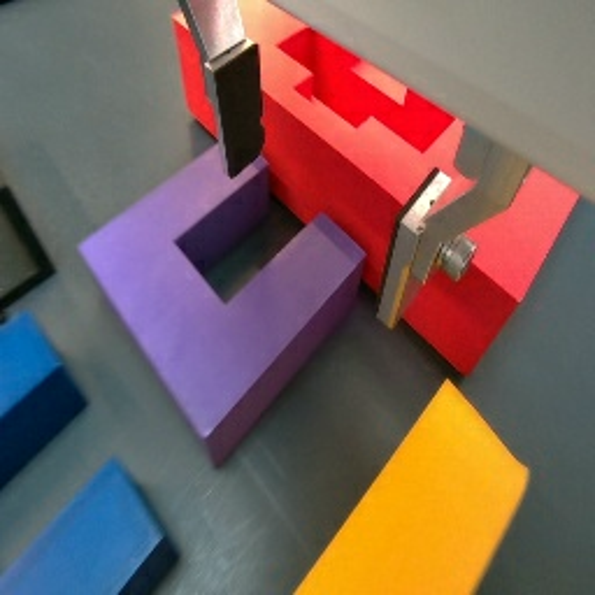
Looking through the camera, the board near 384,175 is about seventeen centimetres away.
In camera coordinates, the purple block near 221,305 has a depth of sixteen centimetres.
Comparing how far the spot at 224,201 and the spot at 145,428 are from the camera, the farther is the spot at 224,201.
